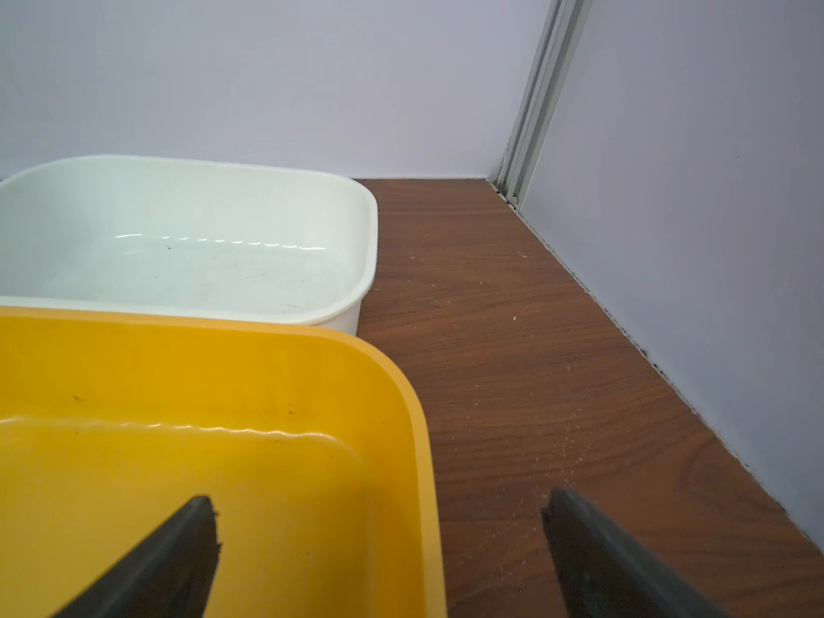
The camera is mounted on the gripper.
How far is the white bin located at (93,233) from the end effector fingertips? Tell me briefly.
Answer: Looks like 31.4 cm.
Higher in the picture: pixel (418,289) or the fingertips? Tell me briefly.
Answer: In the picture, pixel (418,289) appears higher than the fingertips.
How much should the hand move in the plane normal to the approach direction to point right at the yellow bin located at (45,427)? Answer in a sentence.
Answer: Go 17.5 cm to the left and 4.4 cm down.
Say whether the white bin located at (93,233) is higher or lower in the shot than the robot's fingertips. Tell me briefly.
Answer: In the shot, the white bin located at (93,233) appears higher than the robot's fingertips.
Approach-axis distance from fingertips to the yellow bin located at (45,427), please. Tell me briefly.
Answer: Still 7.7 cm.
